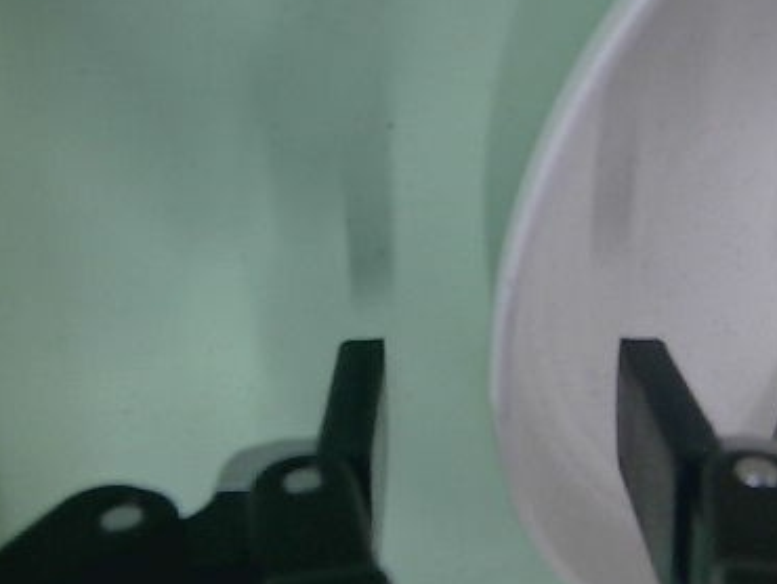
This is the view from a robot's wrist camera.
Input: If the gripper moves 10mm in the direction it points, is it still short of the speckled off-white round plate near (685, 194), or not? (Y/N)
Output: Y
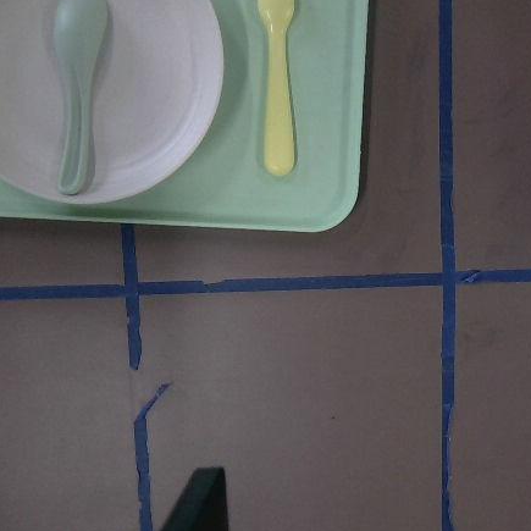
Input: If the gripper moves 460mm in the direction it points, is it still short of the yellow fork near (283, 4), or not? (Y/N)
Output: N
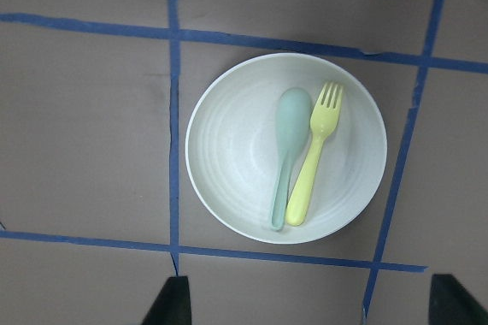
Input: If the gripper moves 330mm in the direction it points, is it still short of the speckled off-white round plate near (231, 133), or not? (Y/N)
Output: N
